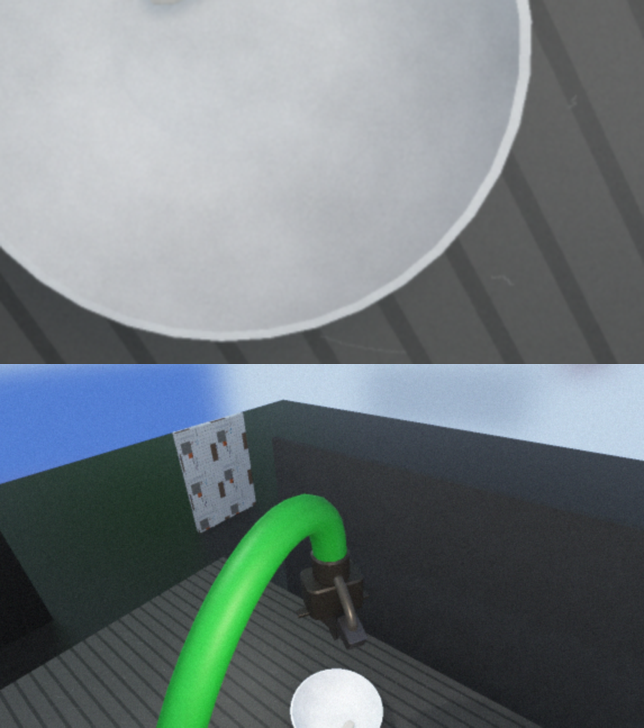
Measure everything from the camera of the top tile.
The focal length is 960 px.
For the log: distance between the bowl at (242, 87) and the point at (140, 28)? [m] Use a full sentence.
The real-world distance between the bowl at (242, 87) and the point at (140, 28) is approximately 0.039 m.

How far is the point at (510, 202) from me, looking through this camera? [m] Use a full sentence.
As far as I can tell, the point at (510, 202) is 0.344 m from the camera.

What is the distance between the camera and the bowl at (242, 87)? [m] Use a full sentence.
From the viewpoint of this photo, the bowl at (242, 87) is 0.318 m away.

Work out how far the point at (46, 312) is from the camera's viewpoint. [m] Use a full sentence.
The point at (46, 312) sits 0.346 m from the camera.

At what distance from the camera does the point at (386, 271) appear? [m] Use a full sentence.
The camera is separated from the point at (386, 271) by 0.301 m.

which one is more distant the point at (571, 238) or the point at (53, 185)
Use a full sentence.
Depth comparison of the point at (571, 238) and the point at (53, 185): the farther is the point at (571, 238).

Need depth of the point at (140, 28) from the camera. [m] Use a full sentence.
The depth of the point at (140, 28) is 0.308 m.

